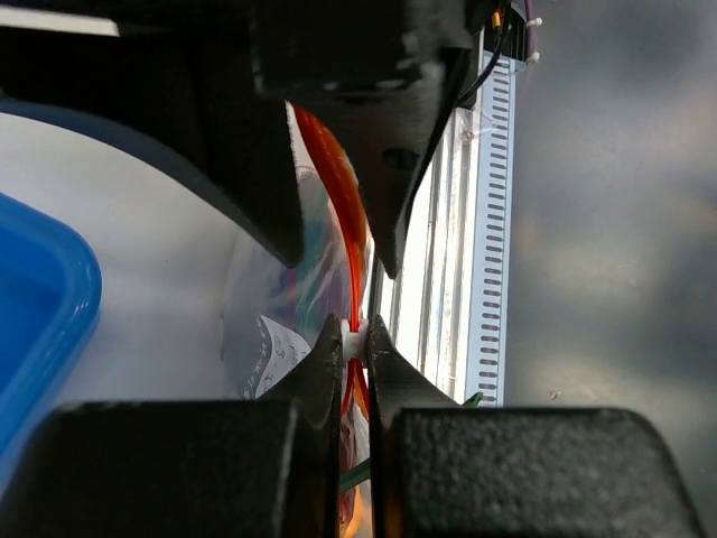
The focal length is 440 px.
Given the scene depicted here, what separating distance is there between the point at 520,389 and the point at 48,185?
0.451 meters

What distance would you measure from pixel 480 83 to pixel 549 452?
1.612 ft

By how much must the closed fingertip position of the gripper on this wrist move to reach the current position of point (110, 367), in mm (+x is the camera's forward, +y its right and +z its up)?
(192, -196, -57)

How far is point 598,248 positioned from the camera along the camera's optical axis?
465 millimetres

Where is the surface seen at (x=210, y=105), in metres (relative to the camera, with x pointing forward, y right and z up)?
(0.105, -0.037, 0.040)

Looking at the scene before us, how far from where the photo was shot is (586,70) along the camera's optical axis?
1.657 ft

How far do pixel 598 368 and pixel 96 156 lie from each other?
1.666 ft

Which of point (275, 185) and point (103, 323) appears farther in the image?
point (103, 323)

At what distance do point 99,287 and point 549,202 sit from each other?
16.40 inches

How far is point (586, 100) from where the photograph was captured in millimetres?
497

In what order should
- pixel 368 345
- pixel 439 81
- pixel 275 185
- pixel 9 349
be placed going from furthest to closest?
pixel 9 349, pixel 275 185, pixel 368 345, pixel 439 81

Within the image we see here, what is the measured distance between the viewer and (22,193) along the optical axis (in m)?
0.350

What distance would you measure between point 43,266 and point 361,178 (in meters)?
0.239

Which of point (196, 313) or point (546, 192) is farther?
point (546, 192)

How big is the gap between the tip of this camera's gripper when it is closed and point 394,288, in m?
0.261

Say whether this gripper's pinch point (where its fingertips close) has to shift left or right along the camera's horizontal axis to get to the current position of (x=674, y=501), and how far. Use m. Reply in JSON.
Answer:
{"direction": "right", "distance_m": 0.023}

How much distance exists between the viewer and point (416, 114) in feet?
0.280

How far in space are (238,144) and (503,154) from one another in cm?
39.7

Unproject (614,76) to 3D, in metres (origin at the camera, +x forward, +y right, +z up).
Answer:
(0.513, 0.298, 0.232)

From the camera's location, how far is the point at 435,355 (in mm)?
404

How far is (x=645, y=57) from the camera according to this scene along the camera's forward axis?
0.530m

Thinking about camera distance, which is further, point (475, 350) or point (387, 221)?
point (475, 350)

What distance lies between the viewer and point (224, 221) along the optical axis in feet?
1.253

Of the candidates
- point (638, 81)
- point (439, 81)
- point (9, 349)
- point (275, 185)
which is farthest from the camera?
point (638, 81)

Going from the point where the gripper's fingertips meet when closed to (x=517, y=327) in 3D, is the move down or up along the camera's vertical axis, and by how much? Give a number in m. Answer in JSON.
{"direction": "down", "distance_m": 0.036}

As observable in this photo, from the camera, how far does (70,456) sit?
0.032 m

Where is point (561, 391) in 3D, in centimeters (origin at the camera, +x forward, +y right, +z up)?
(42.5, 19.5, -11.6)
